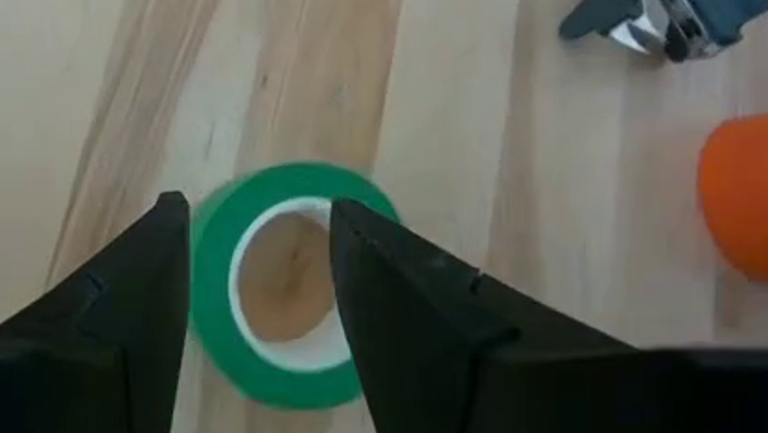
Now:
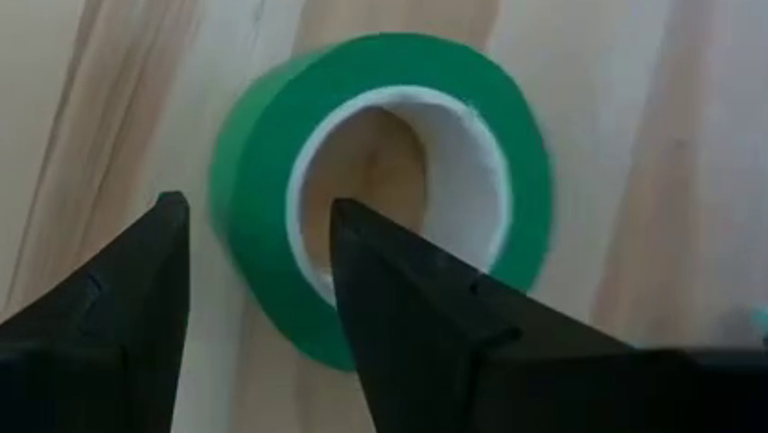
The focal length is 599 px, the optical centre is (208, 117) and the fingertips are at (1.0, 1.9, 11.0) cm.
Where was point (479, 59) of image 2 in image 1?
[362, 181]
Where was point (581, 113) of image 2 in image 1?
[446, 216]
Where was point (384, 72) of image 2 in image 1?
[297, 187]
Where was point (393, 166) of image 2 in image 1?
[310, 257]
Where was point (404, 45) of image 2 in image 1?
[310, 169]
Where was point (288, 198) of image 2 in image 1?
[230, 280]
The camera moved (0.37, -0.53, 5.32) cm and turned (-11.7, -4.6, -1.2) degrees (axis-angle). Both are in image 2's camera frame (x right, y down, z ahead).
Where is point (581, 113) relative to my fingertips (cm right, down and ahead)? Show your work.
In image 1: (446, 216)
Lens distortion: small
Without the rotation = (446, 216) rotated by (11.7, 4.6, 1.2) degrees = (499, 100)
Disparity in x = 499 − 581 = -82 px
Pixels from centre = 499 − 208 = 291 px
Depth = (focal length × move right − pixels from centre × move ahead) ÷ disparity = (599 × 0.37 − 291 × 5.32) ÷ (-82) = (221.63 − 1548.12) ÷ (-82) = -1326.49 ÷ (-82) = 16.2 cm
Right of the camera = (x − centre x) × depth ÷ focal length = (581 − 208) × 16.2 ÷ 599 = 10.1 cm
Down from the camera = (y − centre y) × depth ÷ focal length = (113 − 117) × 16.2 ÷ 599 = -0.1 cm
From the fingertips = (right, down, depth) − fingertips = (10.1, -0.1, 16.2) − (1.0, 1.9, 11.0) = (9.1, -2.0, 5.2) cm
Is that point where the fingertips would close? no
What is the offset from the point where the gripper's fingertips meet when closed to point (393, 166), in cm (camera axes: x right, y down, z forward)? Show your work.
In image 1: (310, 257)
Lens distortion: small
Without the rotation = (310, 257) rotated by (11.7, 4.6, 1.2) degrees = (355, 136)
Disparity in x = 355 − 393 = -38 px
Pixels from centre = 355 − 208 = 147 px
Depth = (focal length × move right − pixels from centre × move ahead) ÷ disparity = (599 × 0.37 − 147 × 5.32) ÷ (-38) = (221.63 − 782.04) ÷ (-38) = -560.41 ÷ (-38) = 14.7 cm
Right of the camera = (x − centre x) × depth ÷ focal length = (393 − 208) × 14.7 ÷ 599 = 4.5 cm
Down from the camera = (y − centre y) × depth ÷ focal length = (166 − 117) × 14.7 ÷ 599 = 1.2 cm
From the fingertips = (right, down, depth) − fingertips = (4.5, 1.2, 14.7) − (1.0, 1.9, 11.0) = (3.5, -0.7, 3.7) cm
Is that point where the fingertips would close? no
